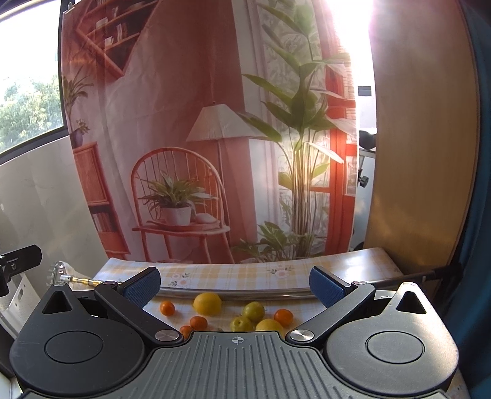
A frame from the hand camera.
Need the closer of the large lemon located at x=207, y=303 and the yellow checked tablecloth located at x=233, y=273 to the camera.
The large lemon, I think.

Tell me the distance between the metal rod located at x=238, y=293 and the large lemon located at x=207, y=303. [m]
About 0.080 m.

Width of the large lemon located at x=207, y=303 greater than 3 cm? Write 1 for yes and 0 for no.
1

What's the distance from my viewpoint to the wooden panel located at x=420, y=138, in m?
It's about 0.419 m away.

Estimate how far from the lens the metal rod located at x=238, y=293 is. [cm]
Close to 51.1 cm.

